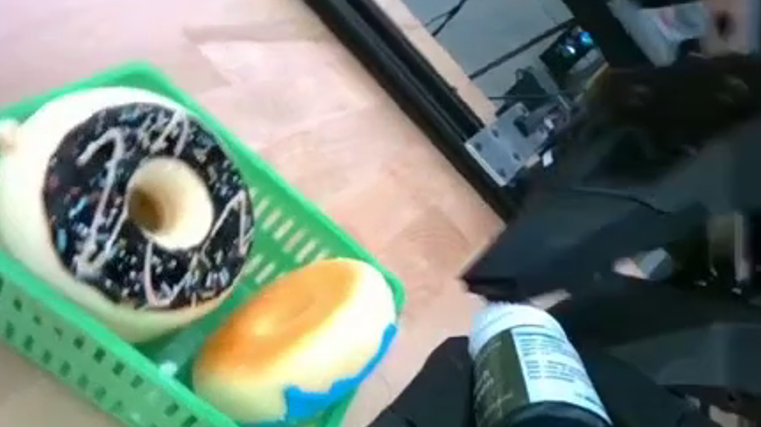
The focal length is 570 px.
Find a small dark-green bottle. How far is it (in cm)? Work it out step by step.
Pixel: (534, 396)
Edge pixels: (474, 417), (608, 413)
Apparent span = sqrt((608 - 474)^2 + (417 - 413)^2) = 134 px
Actual span: about 1.8 cm
Depth = focal length * actual span / apparent span = 570 * 1.8 / 134 = 7.7 cm
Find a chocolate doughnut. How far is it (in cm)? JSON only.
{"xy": [133, 198], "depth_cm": 18.1}
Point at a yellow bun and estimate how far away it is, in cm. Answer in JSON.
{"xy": [292, 337], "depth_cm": 20.0}
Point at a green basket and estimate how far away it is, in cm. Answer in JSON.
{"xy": [0, 311], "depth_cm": 17.9}
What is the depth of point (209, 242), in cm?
20.0
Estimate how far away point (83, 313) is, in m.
0.166
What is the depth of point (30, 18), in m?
0.283
